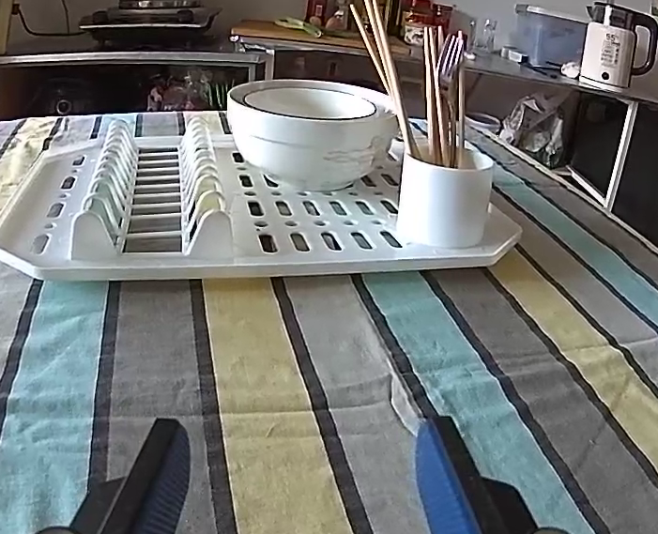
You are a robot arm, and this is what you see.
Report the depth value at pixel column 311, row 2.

About 1649 millimetres from the camera.

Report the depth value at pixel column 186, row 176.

About 478 millimetres from the camera.

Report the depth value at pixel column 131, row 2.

About 1362 millimetres from the camera.

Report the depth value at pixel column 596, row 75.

About 1391 millimetres from the camera.

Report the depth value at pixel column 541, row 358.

About 323 millimetres from the camera.

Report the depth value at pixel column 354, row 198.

About 498 millimetres from the camera.

